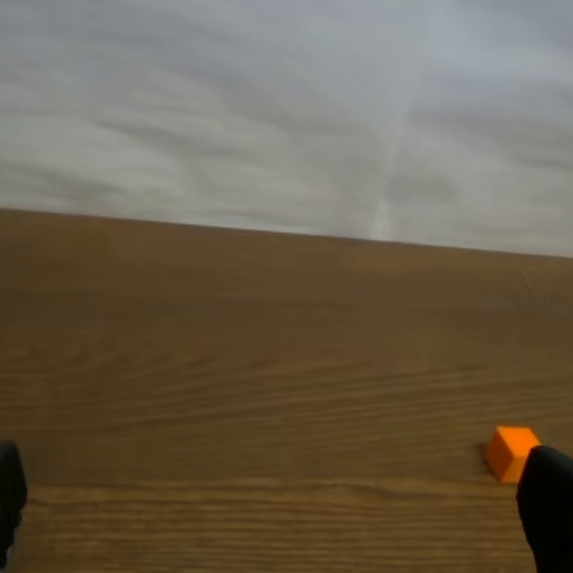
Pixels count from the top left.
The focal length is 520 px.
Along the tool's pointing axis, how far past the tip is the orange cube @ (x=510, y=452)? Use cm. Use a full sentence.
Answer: Along where the gripper points, the separation between its tips and the orange cube @ (x=510, y=452) is 19.4 cm.
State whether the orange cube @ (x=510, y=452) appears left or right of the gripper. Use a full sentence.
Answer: Relative to the end effector, the orange cube @ (x=510, y=452) falls on the right.
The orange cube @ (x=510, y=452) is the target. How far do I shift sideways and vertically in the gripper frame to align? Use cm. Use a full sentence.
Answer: To line the gripper up with the orange cube @ (x=510, y=452) in its own frame, it should move 14.9 cm right and 17.5 cm down.
